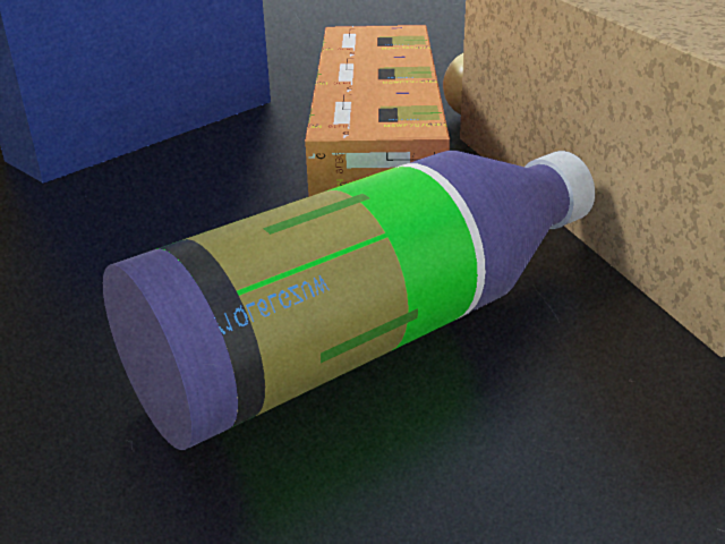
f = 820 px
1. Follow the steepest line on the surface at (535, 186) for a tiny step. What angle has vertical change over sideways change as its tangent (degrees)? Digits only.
46
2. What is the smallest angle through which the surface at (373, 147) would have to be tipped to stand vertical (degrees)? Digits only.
0
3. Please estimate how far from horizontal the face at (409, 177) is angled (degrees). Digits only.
1
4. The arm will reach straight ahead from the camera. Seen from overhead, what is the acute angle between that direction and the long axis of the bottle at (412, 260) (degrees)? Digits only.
54
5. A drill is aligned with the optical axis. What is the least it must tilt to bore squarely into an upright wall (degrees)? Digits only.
32
